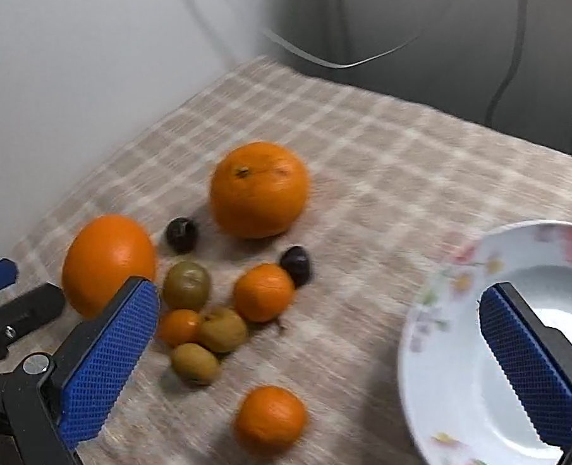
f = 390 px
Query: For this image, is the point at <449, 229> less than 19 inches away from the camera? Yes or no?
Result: yes
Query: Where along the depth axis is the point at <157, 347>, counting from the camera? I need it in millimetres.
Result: 233 millimetres
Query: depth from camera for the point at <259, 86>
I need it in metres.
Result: 0.427 metres
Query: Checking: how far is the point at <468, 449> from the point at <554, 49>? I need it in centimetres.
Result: 40.0 centimetres
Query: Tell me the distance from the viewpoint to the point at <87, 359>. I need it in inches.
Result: 3.0 inches
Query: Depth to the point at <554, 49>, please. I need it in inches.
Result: 12.3 inches
